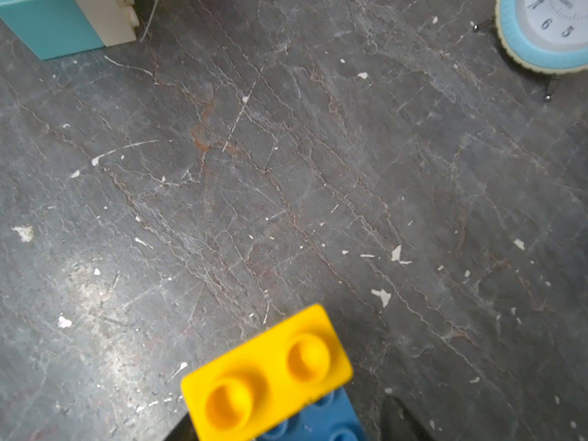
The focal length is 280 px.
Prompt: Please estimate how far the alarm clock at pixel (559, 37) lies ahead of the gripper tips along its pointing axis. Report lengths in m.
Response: 0.123 m.

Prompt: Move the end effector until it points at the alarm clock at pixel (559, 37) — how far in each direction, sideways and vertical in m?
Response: Right by 0.139 m / up by 0.116 m.

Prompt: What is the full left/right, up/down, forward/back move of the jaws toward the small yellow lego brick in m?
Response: Left by 0.009 m / up by 0.042 m / back by 0.026 m.

